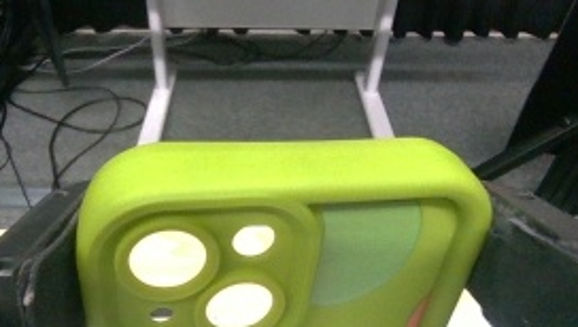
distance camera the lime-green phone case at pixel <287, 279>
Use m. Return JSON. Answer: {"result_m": 0.08}
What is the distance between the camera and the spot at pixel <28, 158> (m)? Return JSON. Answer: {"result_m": 1.35}
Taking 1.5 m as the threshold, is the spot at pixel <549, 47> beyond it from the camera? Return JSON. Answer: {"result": true}
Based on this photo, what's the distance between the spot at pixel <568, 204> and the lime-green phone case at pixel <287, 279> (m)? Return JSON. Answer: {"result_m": 1.44}
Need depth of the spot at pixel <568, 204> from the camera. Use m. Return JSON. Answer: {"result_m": 1.32}
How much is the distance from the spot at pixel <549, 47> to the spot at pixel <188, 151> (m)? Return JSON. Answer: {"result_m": 2.38}
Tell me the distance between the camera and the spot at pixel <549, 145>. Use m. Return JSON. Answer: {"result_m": 1.24}
